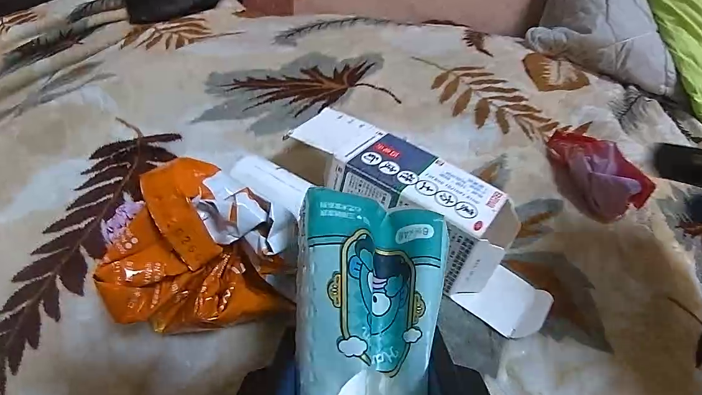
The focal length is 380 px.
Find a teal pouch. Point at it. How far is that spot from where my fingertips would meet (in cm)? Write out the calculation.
Where the fingertips would meet: at (362, 338), depth ≈ 13.1 cm
Teal pouch: at (370, 263), depth ≈ 10.6 cm
Ahead = object depth - fingertip depth = 10.6 - 13.1 = -2.5 cm
Right of the fingertips ≈ 0.2 cm
Down from the fingertips ≈ -2.8 cm
Distance = sqrt(ahead^2 + right^2 + down^2) = sqrt((-2.5)^2 + 0.2^2 + (-2.8)^2) = 3.8 cm
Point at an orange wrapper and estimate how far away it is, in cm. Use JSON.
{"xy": [166, 274], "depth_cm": 11.5}
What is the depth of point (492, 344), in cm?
15.1
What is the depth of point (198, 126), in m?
0.226
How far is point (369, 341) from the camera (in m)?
0.099
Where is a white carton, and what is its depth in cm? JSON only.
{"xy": [377, 165], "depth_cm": 16.8}
